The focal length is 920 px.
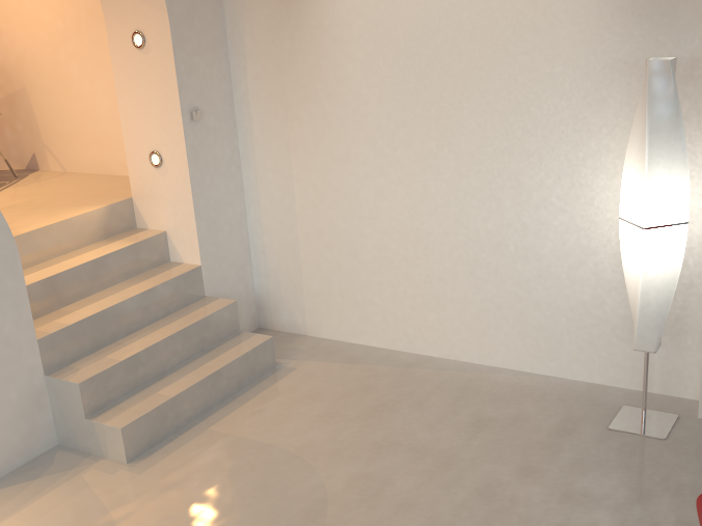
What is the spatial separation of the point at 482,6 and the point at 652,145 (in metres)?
1.25

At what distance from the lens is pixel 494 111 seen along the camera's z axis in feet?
16.2

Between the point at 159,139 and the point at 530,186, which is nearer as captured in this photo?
the point at 530,186

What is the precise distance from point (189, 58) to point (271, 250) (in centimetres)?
132

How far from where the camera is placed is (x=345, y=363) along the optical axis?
5.58 meters

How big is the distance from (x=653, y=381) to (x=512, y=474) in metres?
1.16

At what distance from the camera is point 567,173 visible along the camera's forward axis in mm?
4830

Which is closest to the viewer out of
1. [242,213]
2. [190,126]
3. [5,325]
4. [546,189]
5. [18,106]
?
[5,325]

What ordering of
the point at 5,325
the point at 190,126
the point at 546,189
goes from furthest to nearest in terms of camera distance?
the point at 190,126 → the point at 546,189 → the point at 5,325

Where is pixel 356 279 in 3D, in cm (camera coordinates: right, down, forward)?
(4, 10, 573)

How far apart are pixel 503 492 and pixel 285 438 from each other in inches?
47.5

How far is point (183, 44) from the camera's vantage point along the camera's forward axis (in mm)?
5375

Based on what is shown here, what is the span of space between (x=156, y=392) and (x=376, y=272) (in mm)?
1550

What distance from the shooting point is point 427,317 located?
5.54 meters

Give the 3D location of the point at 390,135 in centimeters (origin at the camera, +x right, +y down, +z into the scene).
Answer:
(23, -73, 531)

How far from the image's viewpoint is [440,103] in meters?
5.09

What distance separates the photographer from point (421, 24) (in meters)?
5.02

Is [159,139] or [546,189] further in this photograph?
[159,139]

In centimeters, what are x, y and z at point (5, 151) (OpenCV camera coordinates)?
(-266, -85, 710)

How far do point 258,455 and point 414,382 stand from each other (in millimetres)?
1125

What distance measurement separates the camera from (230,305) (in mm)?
5567

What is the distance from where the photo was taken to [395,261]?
5.54m
